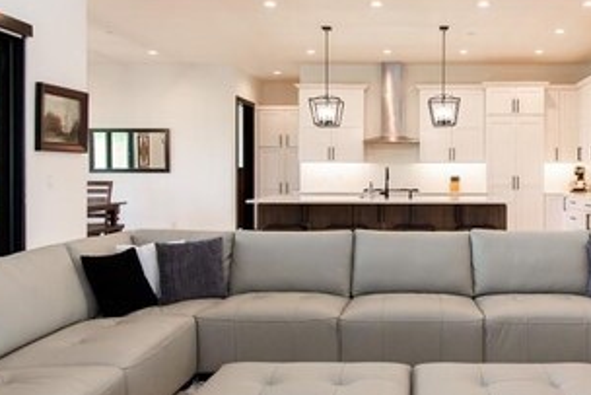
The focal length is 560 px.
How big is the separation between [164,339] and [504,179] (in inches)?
245

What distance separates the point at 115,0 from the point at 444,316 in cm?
454

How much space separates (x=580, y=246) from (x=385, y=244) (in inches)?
50.9

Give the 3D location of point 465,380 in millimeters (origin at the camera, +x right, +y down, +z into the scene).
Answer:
(674, 718, 2145)

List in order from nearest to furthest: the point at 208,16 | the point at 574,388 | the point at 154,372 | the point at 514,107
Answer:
the point at 574,388 < the point at 154,372 < the point at 208,16 < the point at 514,107

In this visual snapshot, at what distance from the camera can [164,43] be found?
7802 millimetres

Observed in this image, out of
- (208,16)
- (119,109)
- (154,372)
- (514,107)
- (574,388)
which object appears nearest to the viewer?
(574,388)

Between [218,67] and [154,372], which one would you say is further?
[218,67]

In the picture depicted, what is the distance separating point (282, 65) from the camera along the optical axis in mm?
9081

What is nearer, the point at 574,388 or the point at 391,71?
the point at 574,388

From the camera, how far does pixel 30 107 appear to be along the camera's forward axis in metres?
4.72

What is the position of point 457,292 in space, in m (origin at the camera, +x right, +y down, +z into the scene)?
(1.06, 0.62, 3.54)

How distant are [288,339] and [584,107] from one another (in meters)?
6.33

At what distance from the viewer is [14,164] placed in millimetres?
4623

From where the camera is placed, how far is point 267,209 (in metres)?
6.89

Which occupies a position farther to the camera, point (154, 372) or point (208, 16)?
point (208, 16)

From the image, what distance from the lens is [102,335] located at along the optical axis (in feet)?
9.98

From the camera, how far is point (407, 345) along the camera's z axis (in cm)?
314

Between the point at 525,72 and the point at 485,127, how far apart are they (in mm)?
1217

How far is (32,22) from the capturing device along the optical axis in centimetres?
467

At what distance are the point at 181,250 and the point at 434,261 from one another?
1.61 m

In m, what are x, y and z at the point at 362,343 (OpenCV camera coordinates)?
(0.40, 0.82, 3.20)

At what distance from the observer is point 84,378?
2478 mm
